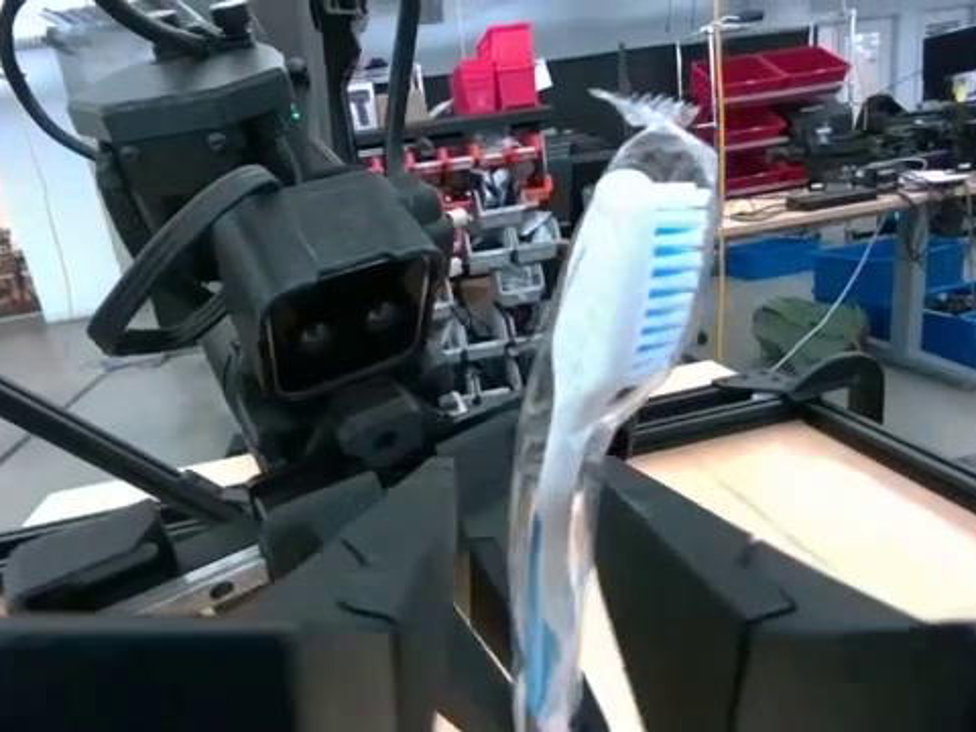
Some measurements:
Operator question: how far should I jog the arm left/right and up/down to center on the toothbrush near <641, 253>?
Right: 1.4 cm; up: 4.0 cm
